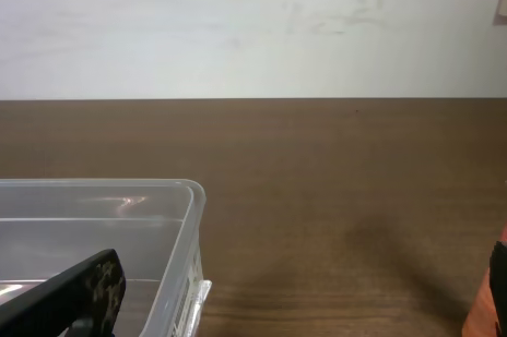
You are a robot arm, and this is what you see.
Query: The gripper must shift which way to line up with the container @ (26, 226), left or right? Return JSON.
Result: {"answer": "left"}
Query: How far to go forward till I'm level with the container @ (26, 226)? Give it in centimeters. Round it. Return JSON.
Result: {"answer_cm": 14}
